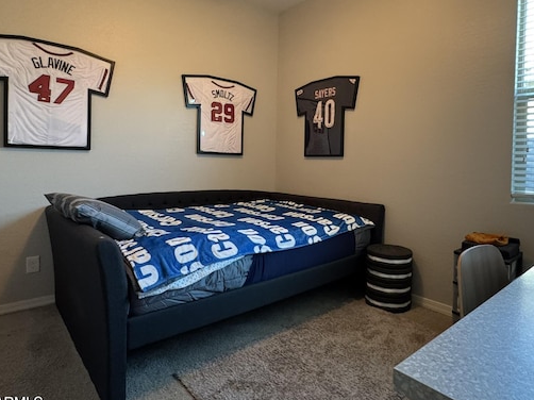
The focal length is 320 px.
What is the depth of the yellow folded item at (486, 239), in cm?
205.7
